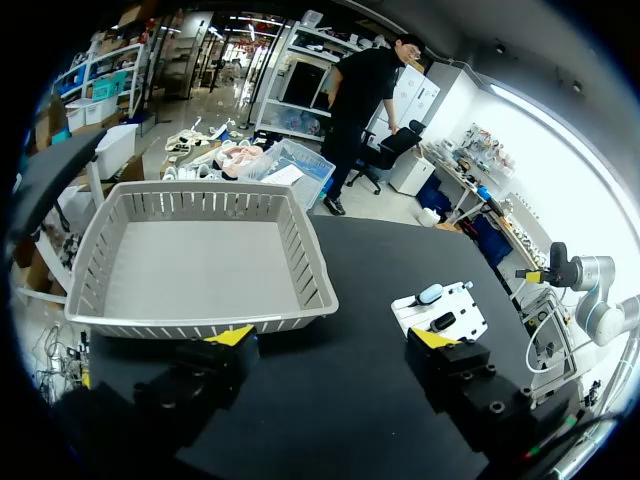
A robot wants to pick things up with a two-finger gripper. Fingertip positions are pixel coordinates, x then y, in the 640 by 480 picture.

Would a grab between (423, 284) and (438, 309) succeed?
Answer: Yes

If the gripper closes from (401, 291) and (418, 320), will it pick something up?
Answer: No

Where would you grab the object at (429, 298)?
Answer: [[421, 288], [432, 308]]

